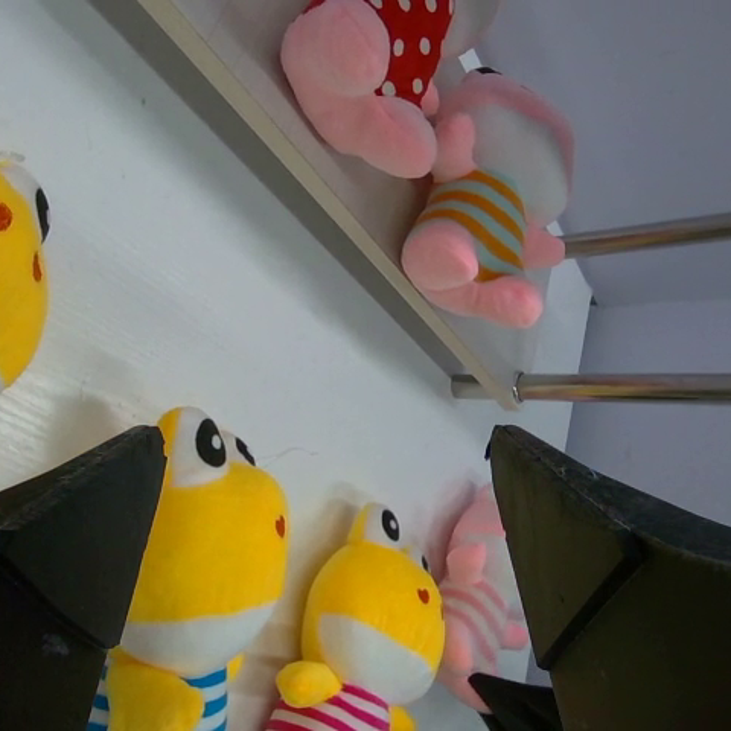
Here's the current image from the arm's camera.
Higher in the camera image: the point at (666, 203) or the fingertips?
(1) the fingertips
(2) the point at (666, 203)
2
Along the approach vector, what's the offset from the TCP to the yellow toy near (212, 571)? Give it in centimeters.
1.3 cm.
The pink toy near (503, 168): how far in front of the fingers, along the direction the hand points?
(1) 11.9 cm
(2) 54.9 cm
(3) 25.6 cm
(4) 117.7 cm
3
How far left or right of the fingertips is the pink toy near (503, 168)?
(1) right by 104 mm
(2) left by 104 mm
1
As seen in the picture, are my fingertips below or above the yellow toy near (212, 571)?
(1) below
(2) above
2
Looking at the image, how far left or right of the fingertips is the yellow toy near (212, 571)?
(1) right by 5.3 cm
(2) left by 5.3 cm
2
